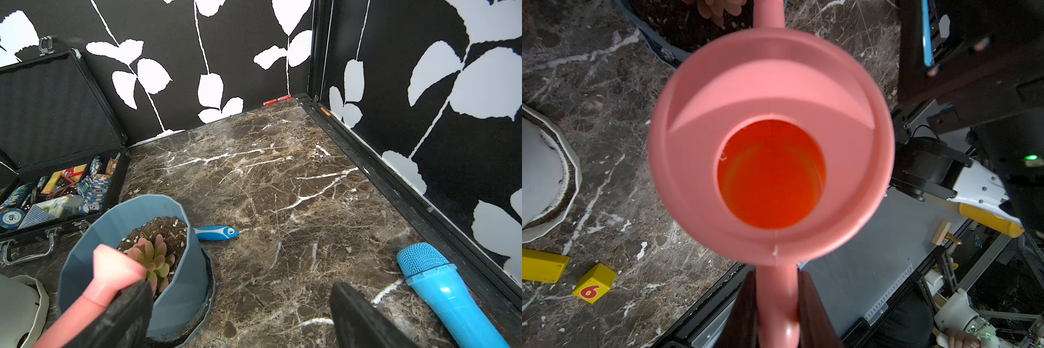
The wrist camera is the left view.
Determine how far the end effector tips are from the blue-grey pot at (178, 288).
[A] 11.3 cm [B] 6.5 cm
A
